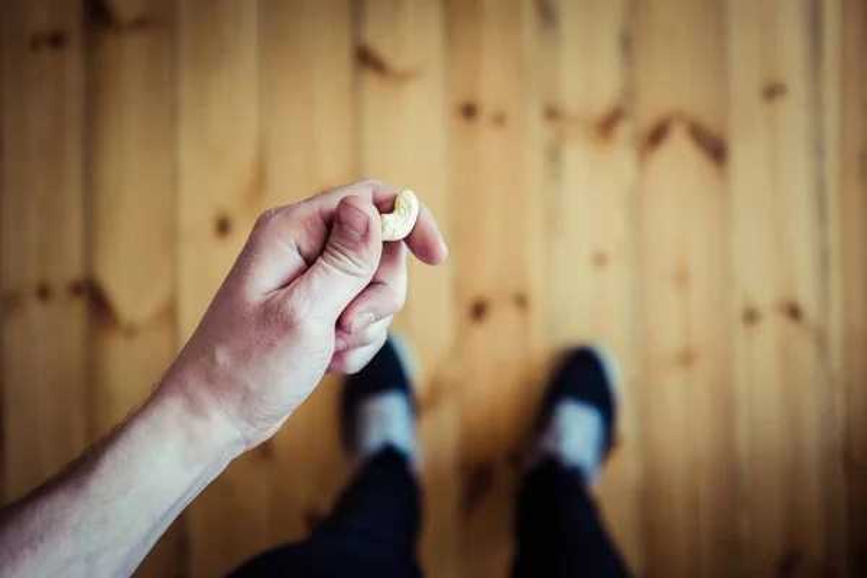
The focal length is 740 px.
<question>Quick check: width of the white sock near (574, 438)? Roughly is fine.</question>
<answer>approx. 10 centimeters</answer>
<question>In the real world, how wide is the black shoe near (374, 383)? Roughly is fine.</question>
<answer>approx. 9 centimeters</answer>
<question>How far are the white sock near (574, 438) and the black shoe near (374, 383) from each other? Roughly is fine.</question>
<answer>approx. 27 centimeters</answer>
